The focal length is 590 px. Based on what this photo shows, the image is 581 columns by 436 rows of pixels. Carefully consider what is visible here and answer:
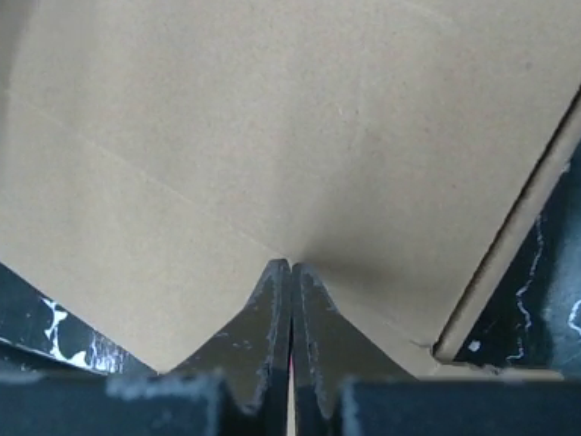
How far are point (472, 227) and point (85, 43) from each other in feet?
0.48

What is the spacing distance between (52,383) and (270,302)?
0.08 meters

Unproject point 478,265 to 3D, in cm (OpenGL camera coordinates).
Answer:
(5.0, -1.3, -15.8)

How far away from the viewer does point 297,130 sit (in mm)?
177

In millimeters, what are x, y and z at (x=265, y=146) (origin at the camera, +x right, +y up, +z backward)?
(-8, 22, -183)

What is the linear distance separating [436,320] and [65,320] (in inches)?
6.84

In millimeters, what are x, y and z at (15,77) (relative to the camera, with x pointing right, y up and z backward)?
(-104, 53, -224)

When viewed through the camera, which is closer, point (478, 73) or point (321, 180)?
point (478, 73)

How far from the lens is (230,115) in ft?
0.61

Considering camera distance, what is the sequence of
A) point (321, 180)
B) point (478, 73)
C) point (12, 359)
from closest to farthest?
point (478, 73), point (321, 180), point (12, 359)

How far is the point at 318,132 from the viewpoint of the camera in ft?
0.57

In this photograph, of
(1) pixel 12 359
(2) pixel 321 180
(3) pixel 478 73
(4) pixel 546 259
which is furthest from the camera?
(1) pixel 12 359

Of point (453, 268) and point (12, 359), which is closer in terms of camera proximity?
point (453, 268)

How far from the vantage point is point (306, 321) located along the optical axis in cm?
10.5

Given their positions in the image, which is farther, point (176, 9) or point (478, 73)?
point (176, 9)

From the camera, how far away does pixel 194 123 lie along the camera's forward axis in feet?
0.63

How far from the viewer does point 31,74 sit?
22.0 cm

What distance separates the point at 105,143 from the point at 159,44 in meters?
0.04

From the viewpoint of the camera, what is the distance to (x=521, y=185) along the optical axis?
0.15 m

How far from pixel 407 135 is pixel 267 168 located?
0.05m

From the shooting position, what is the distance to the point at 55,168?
225 millimetres

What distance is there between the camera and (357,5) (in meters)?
0.16

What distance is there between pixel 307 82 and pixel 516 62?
58mm
